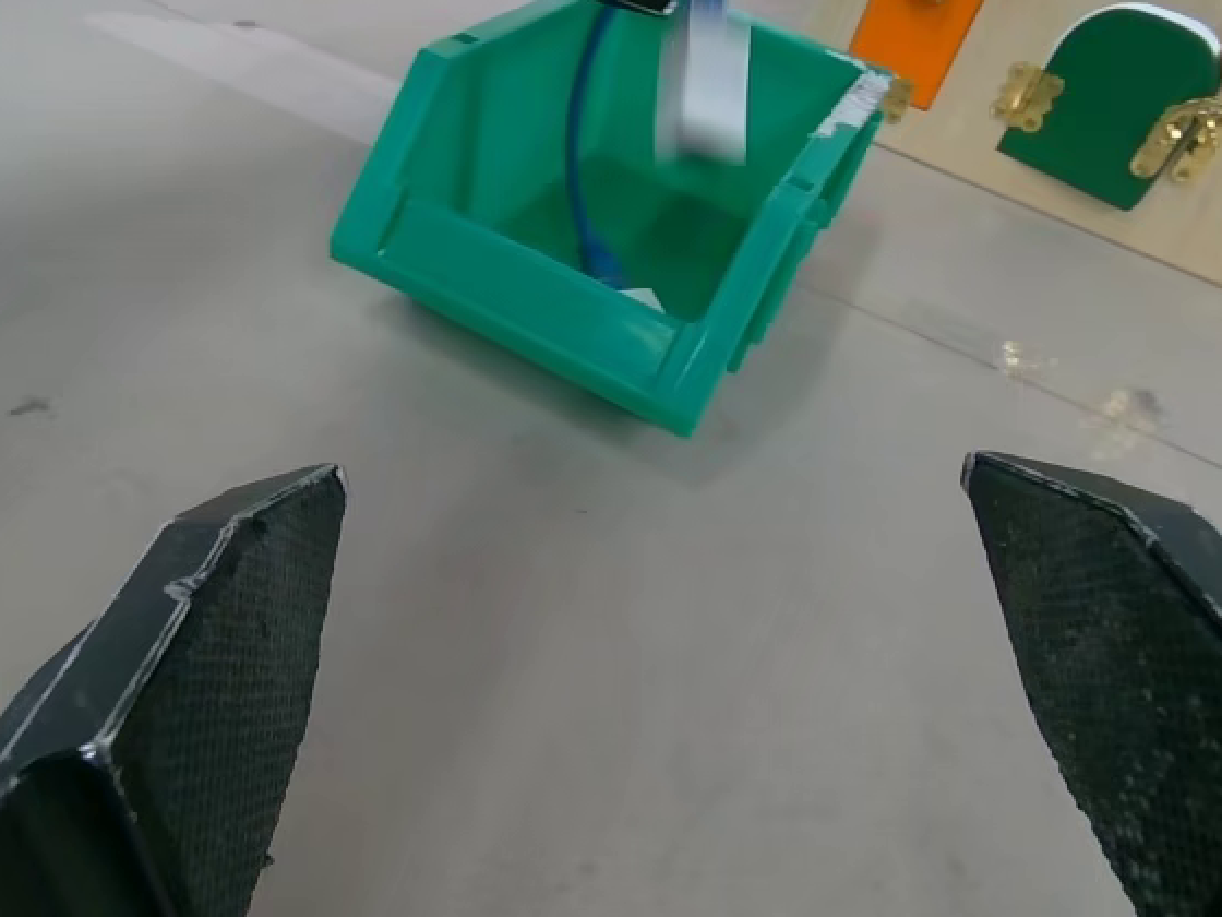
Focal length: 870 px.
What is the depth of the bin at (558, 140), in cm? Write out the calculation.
Real size ≈ 12.5 cm
Opposite edges: (413, 66), (797, 263)
Apparent size = √((797 − 413)² + (263 − 66)²) = 432 px
Distance = focal length × real size / apparent size = 870 × 12.5 / 432 = 25.2 cm
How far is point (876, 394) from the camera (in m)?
0.311
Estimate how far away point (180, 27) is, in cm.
41.0
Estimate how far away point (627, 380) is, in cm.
23.1
